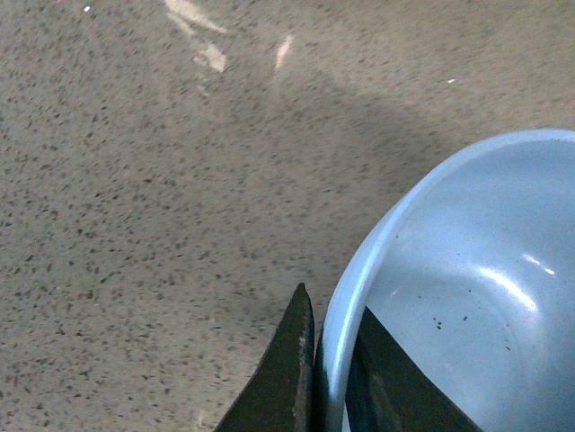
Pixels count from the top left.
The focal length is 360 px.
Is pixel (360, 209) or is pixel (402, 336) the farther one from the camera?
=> pixel (360, 209)
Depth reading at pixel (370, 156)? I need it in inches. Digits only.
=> 7.7
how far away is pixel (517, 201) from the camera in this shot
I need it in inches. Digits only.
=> 4.8
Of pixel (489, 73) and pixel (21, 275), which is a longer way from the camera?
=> pixel (489, 73)
